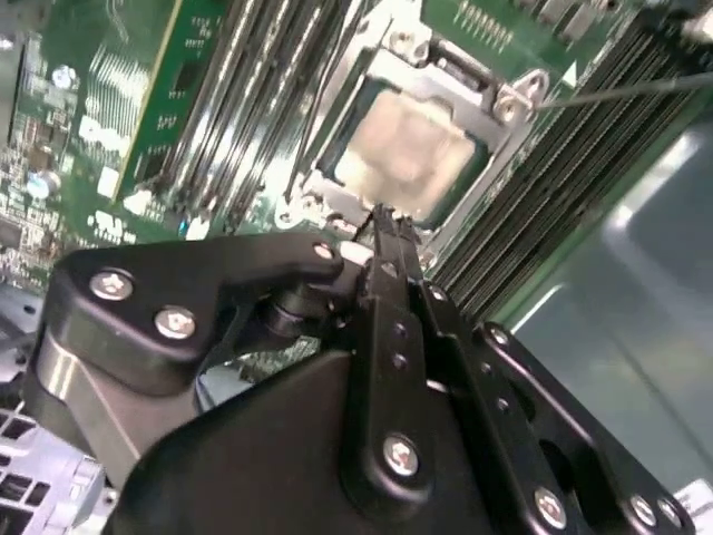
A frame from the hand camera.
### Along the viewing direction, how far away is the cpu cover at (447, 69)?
15.3 cm.

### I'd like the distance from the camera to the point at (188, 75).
14.3 cm.

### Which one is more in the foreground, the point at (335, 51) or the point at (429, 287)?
The point at (429, 287).

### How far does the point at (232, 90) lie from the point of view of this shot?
15.8 cm.

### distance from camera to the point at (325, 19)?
14.7 cm.

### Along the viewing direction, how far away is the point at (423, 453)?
6.5 cm.

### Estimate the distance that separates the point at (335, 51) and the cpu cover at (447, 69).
3.9 cm.

